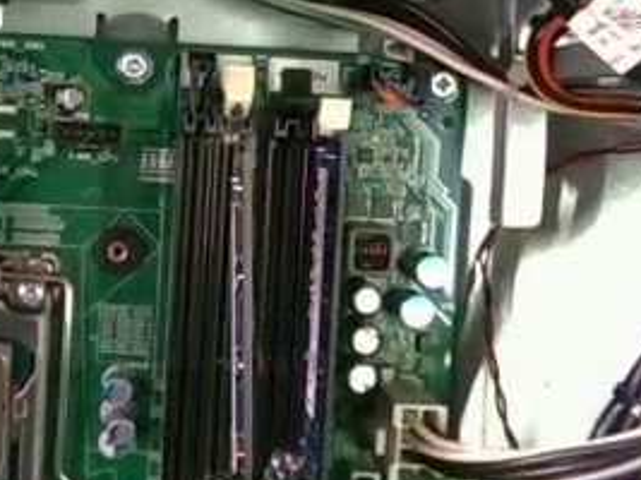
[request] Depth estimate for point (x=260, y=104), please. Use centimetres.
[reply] 21.6 centimetres
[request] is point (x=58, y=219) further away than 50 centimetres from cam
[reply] no
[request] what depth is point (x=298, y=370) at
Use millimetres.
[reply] 218 millimetres
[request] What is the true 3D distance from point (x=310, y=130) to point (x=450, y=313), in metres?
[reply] 0.055 metres
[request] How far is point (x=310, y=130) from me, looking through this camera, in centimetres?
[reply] 21.0 centimetres
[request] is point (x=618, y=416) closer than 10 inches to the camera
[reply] yes
